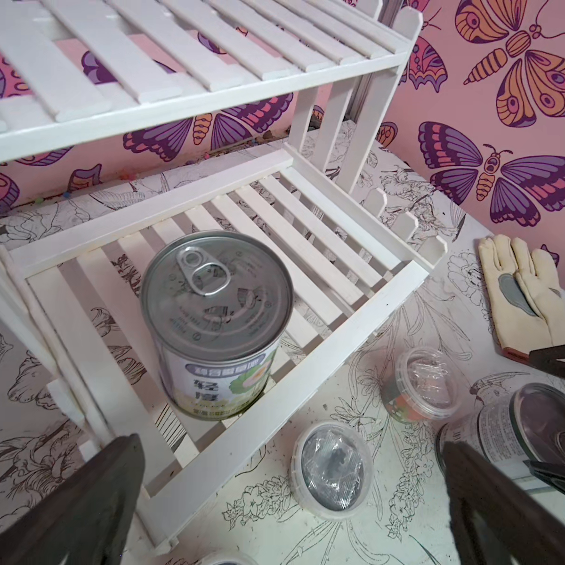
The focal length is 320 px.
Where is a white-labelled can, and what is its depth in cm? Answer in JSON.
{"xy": [218, 317], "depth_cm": 15.2}
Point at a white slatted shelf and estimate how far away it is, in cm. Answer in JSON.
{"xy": [158, 93], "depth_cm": 12.7}
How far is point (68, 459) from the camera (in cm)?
27.9
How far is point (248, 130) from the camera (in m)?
0.61
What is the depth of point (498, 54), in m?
0.54
